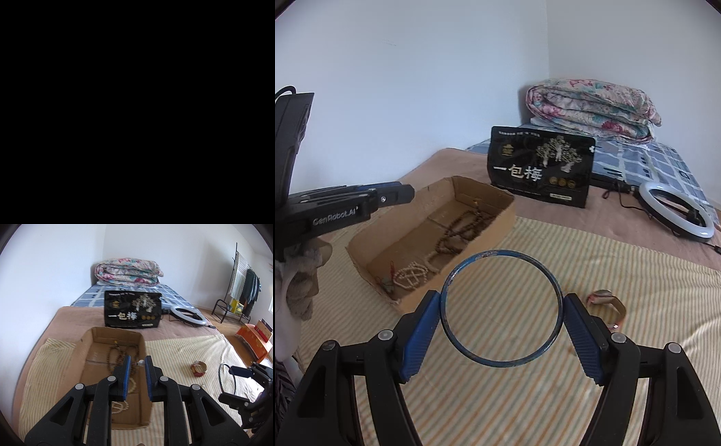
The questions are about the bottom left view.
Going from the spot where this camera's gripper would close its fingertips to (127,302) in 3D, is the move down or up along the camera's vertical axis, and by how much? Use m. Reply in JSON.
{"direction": "up", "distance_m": 0.148}

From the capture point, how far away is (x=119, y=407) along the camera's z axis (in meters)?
0.184

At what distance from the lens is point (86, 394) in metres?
0.062

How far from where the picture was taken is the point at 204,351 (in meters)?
0.368

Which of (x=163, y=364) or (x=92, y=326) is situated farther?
(x=92, y=326)

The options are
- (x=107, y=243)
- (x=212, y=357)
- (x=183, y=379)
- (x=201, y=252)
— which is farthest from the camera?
(x=201, y=252)

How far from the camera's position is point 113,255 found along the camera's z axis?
120.4cm

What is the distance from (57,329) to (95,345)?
21.7 centimetres

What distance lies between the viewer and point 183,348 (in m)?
0.375

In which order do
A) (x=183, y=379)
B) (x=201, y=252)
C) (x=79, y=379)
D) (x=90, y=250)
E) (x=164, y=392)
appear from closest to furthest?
(x=164, y=392) → (x=79, y=379) → (x=183, y=379) → (x=90, y=250) → (x=201, y=252)

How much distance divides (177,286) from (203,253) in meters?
0.870

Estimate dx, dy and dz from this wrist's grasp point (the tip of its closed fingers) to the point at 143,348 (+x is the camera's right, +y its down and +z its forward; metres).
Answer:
(0.019, 0.010, 0.142)

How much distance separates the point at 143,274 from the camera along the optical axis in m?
1.017

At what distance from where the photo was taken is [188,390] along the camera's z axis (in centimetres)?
6.3

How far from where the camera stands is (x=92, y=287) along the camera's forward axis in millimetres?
957

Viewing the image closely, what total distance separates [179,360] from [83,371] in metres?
0.302

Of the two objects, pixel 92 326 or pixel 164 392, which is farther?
pixel 92 326

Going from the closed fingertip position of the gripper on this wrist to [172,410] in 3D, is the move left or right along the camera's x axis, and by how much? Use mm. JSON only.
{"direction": "right", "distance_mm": 21}

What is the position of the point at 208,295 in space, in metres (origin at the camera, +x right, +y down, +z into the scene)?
(1.470, -0.745, 1.705)

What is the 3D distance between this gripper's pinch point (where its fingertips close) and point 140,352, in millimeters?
171

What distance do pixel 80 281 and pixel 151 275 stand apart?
2.400ft

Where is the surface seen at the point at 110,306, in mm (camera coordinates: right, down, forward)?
(-101, -96, 383)

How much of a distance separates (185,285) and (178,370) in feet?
5.778

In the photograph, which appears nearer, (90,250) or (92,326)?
(92,326)

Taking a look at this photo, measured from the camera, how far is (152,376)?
3.24 inches

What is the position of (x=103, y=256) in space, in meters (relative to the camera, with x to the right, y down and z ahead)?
(-0.483, -1.098, 1.194)

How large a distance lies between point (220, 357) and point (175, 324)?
0.958 ft
